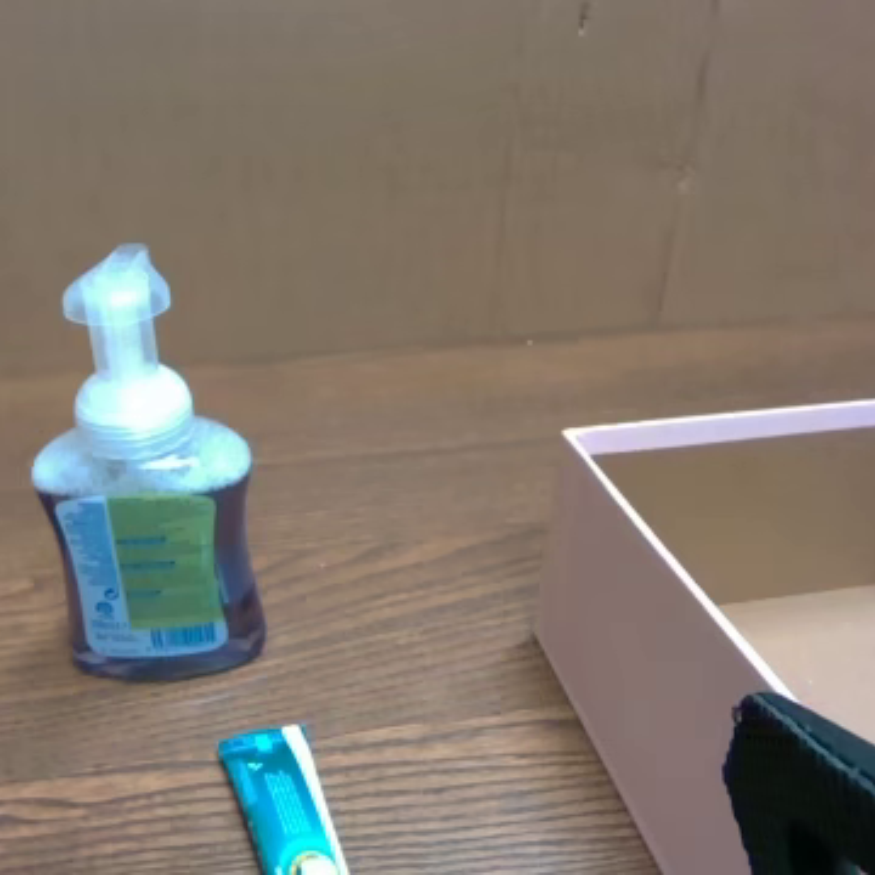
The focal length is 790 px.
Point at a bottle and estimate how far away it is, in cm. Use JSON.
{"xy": [142, 472], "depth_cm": 27.9}
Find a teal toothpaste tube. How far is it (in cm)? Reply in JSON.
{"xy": [266, 757], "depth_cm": 28.6}
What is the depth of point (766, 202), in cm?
63.0
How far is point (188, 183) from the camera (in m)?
0.55
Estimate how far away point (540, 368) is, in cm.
60.5
